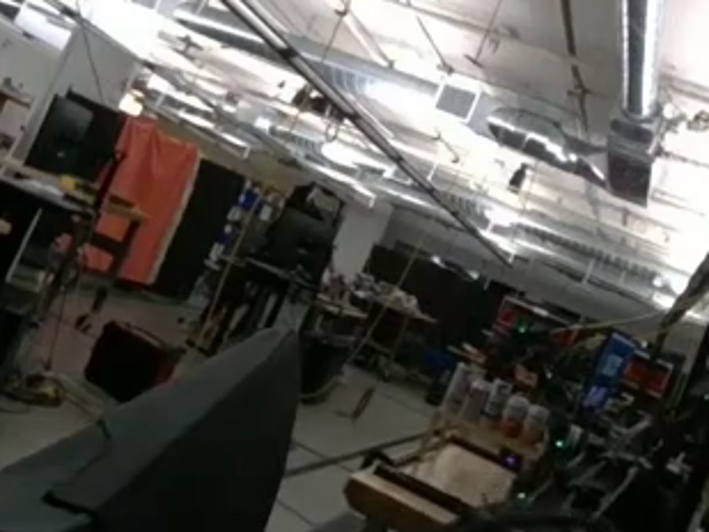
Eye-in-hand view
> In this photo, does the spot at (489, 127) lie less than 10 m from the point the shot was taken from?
Yes
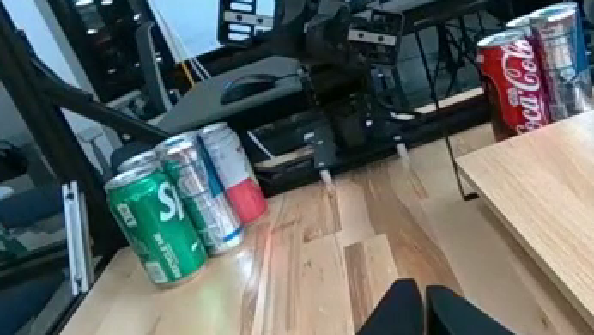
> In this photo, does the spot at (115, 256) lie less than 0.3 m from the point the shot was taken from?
No
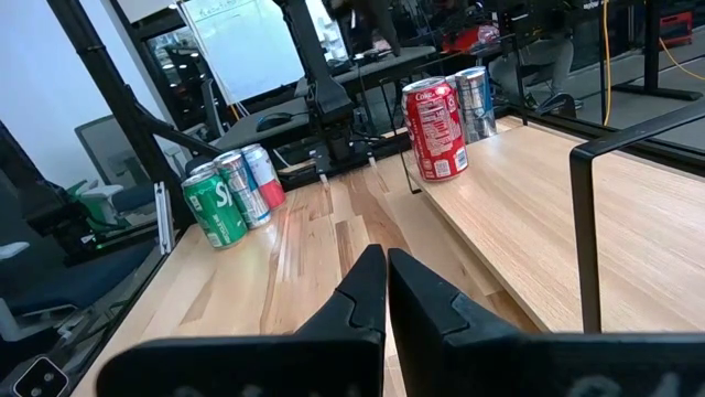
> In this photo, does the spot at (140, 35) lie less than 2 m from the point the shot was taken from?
No
